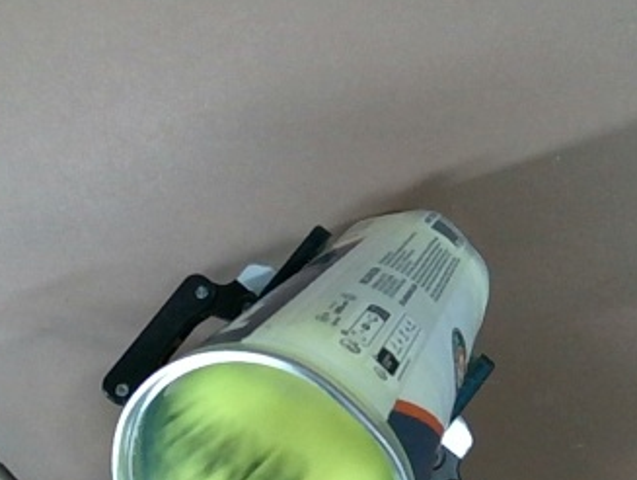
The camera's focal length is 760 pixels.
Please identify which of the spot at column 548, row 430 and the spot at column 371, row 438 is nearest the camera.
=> Depth-wise, of the spot at column 548, row 430 and the spot at column 371, row 438, the nearer is the spot at column 371, row 438.
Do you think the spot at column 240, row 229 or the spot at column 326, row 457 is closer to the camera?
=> Comparing how far the spot at column 240, row 229 and the spot at column 326, row 457 are from the camera, the nearer is the spot at column 326, row 457.
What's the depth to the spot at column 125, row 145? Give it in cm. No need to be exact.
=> The z-distance from the camera to the spot at column 125, row 145 is 39 centimetres.
